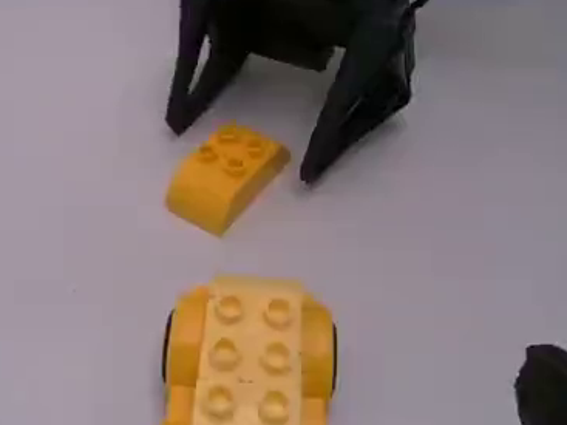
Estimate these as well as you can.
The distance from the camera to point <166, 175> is 11.8 inches.
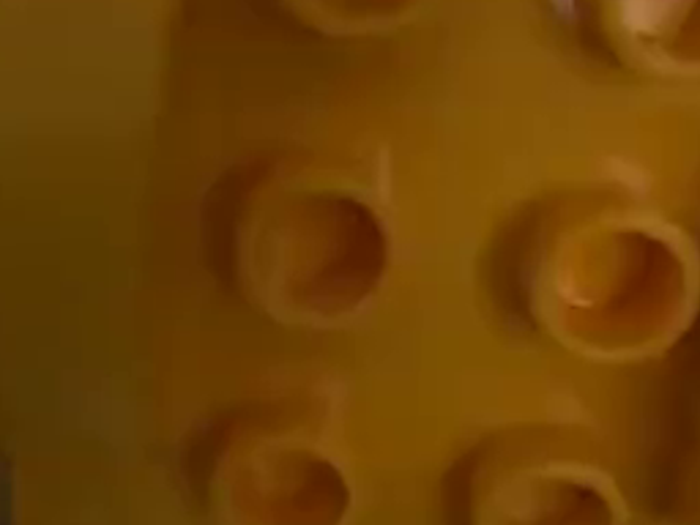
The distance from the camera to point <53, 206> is 2.1 inches.
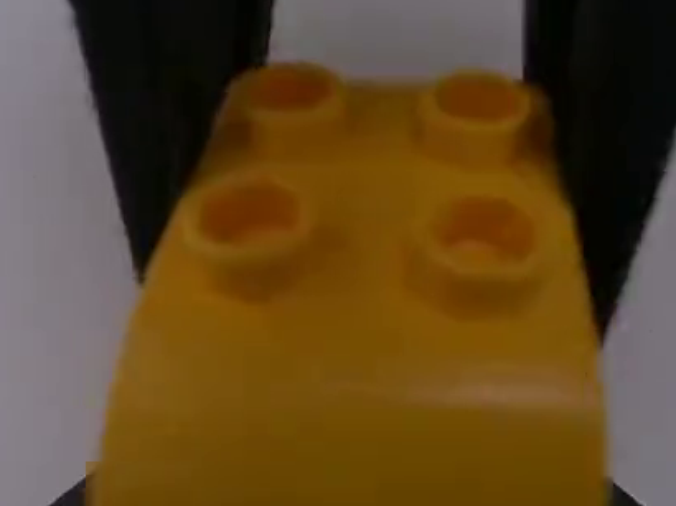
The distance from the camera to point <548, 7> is 2.8 inches.
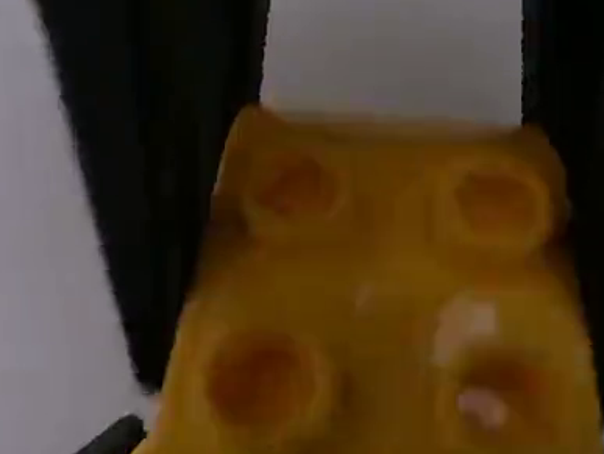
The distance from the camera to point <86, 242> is 5.1 inches.
